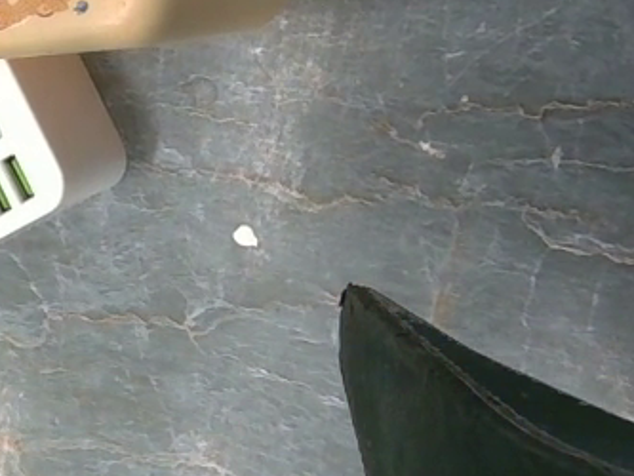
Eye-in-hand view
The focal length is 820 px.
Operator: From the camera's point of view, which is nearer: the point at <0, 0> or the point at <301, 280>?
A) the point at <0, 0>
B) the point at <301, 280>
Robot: A
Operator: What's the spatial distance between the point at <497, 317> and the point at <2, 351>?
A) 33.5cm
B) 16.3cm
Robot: B
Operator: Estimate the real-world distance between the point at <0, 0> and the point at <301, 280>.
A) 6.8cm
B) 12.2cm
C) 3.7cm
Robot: B
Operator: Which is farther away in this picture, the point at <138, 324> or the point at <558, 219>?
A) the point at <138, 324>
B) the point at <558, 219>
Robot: A
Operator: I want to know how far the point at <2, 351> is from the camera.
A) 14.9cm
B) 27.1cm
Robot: B
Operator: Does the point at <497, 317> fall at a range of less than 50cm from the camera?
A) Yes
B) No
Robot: A
